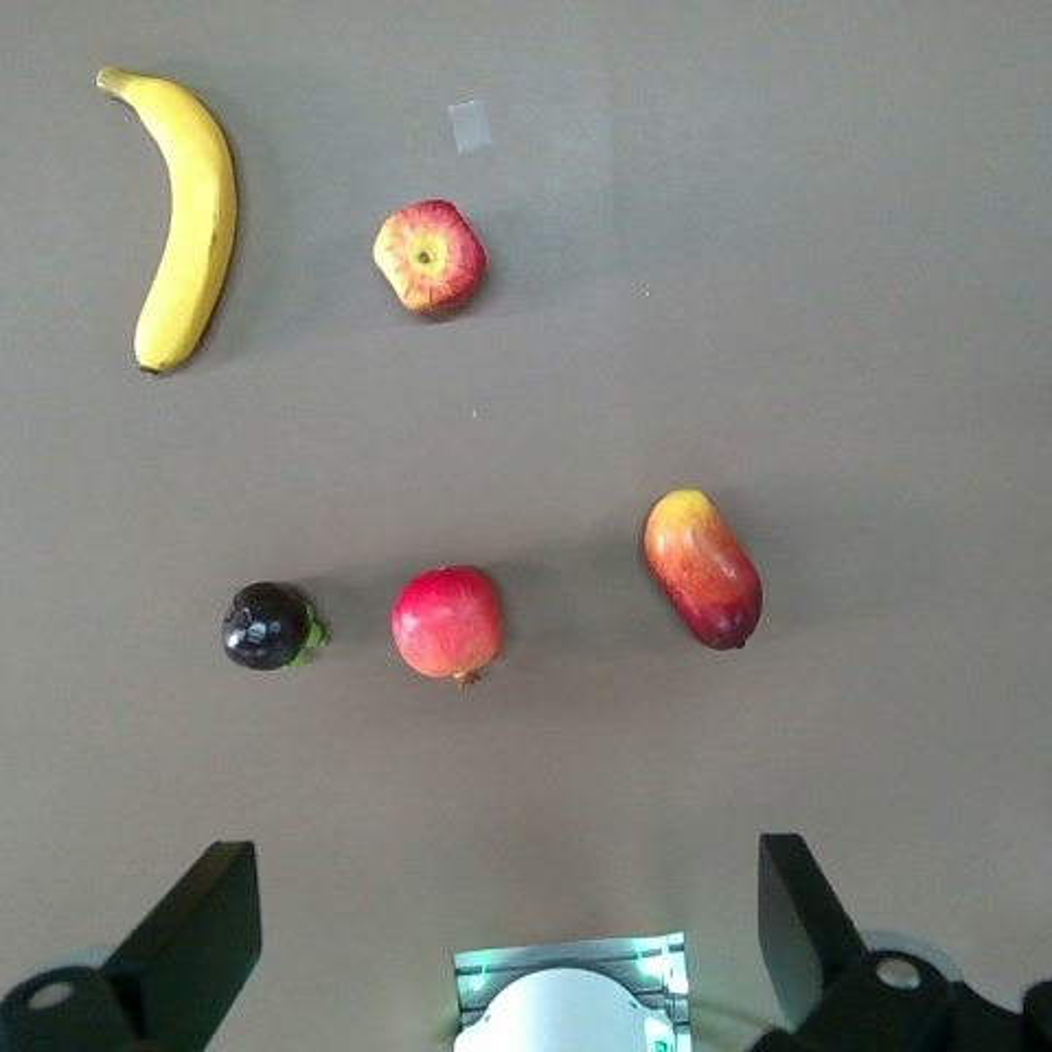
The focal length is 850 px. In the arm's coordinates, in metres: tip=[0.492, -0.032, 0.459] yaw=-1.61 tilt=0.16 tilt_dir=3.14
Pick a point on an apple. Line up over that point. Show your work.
Apple: pixel (426, 250)
Going straight down, the gripper lands at: (548, 461)
Error right in the picture ≈ -0.072 m
Error up in the picture ≈ 0.144 m
Picture right, in the arm's axes = (cos(yaw), sin(yaw)) = (cos(-1.61), sin(-1.61)) = (-0.039, -0.999)
Picture up, in the arm's axes = (-sin(yaw), cos(yaw)) = (0.999, -0.039)
Move = error right * picture right + error up * picture up = -0.072 * (-0.039, -0.999) + 0.144 * (0.999, -0.039) = (0.147, 0.066) m
New position = tip + move = (0.492, -0.032) + (0.147, 0.066) = (0.639, 0.034) m
Length of the move = sqrt(0.147^2 + 0.066^2) = 0.161 m
Lined up before moving (within 0.02 m)? 0.161 >= 0.02, so no
